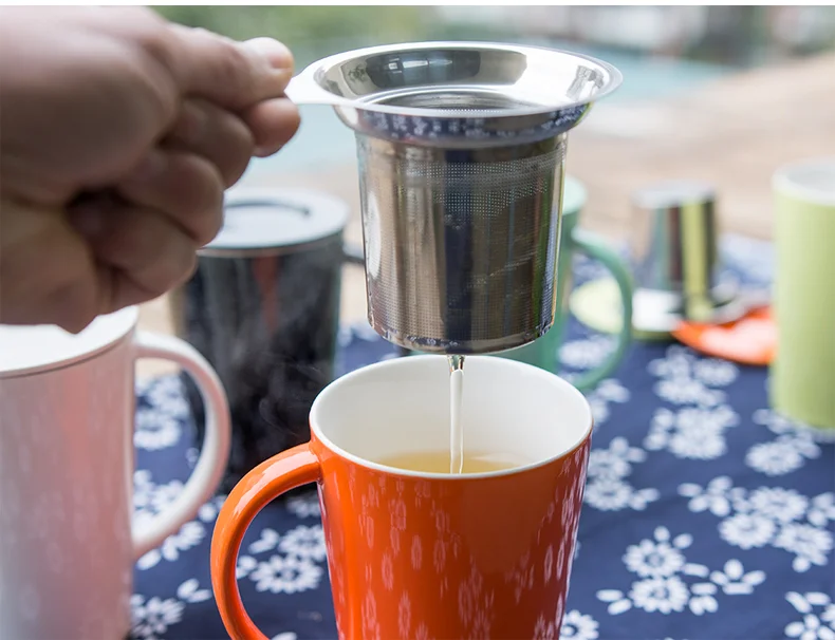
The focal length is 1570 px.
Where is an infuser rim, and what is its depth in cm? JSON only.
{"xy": [447, 113], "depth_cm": 42.2}
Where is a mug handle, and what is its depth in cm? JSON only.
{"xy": [210, 444], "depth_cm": 58.7}
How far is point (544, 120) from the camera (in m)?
0.429
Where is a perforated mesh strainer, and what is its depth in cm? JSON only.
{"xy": [459, 182], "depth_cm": 43.5}
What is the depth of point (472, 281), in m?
0.445
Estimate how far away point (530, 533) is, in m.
0.482
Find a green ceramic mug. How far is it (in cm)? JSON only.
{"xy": [607, 259], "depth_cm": 70.0}
